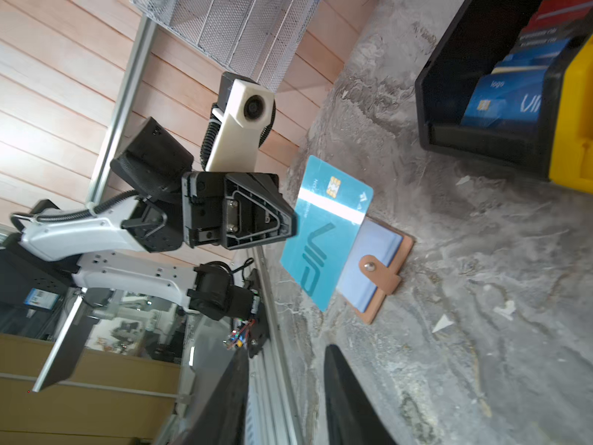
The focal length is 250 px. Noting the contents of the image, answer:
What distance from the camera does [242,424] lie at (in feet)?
0.26

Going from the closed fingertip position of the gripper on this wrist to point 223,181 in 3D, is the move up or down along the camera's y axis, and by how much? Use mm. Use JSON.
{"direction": "up", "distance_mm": 83}

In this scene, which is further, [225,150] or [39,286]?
[39,286]

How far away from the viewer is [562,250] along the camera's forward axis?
180 millimetres

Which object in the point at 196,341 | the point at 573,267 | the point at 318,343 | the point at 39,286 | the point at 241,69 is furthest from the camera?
the point at 196,341

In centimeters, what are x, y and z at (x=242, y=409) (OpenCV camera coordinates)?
(-1.7, 5.5, 7.8)

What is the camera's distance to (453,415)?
19.8 centimetres

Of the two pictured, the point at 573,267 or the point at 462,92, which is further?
the point at 462,92

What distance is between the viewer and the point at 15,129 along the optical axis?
557 mm

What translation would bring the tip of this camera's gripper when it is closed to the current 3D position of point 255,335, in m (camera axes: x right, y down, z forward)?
(-0.076, 0.160, 0.395)

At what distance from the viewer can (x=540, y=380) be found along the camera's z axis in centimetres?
16.8

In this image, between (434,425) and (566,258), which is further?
(434,425)

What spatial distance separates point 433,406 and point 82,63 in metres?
0.84

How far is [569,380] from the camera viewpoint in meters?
0.16

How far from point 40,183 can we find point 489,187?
0.94 metres

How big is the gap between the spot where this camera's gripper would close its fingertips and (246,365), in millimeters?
15

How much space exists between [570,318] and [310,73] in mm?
692

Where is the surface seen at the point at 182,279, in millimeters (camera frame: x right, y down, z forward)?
(-217, 101, 461)

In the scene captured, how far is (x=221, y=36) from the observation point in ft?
1.64

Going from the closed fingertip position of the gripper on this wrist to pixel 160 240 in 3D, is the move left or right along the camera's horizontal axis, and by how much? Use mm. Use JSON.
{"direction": "left", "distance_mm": 170}

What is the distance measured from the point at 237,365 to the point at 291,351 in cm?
34.7

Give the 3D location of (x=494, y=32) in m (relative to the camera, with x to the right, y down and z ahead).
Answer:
(0.185, -0.167, 0.240)

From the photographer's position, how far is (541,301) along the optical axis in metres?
0.18

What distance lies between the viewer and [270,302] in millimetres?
505

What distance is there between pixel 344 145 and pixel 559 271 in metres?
0.36

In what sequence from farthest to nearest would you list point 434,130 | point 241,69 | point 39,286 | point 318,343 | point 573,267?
point 241,69 → point 39,286 → point 318,343 → point 434,130 → point 573,267

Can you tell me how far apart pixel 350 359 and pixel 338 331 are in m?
0.04
